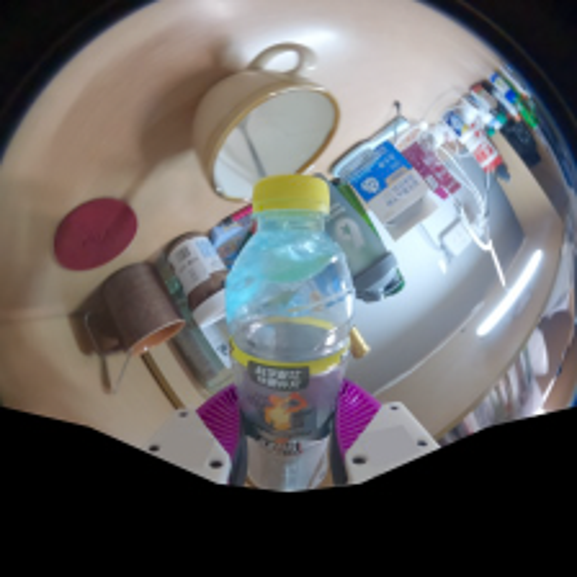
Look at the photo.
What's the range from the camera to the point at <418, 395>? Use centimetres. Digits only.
37.7
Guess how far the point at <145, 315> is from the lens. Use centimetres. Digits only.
21.4
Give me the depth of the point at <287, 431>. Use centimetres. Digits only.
9.2
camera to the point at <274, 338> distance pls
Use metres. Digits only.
0.082
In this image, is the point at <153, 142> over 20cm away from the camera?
No.
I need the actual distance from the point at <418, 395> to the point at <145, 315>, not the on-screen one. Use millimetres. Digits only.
504
